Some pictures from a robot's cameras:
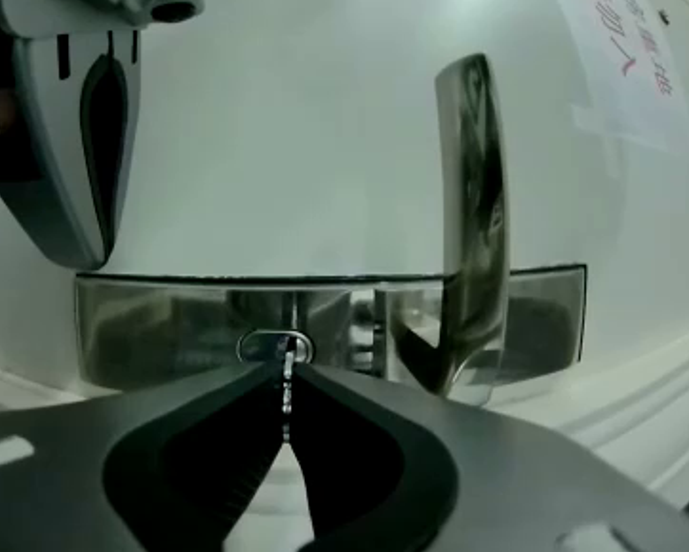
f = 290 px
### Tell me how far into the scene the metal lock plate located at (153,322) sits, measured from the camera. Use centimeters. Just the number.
13.7

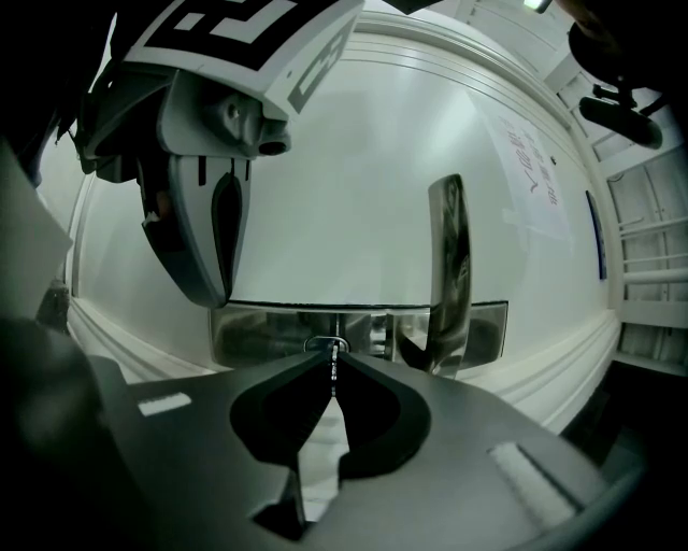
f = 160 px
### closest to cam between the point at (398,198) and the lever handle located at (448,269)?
lever handle located at (448,269)

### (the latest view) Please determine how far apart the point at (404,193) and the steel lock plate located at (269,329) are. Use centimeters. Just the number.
18.8

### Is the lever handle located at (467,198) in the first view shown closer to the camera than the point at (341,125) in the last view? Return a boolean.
True

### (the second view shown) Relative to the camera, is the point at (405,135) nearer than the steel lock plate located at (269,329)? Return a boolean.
False

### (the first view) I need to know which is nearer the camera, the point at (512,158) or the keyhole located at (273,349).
keyhole located at (273,349)

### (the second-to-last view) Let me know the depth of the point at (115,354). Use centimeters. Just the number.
13.6

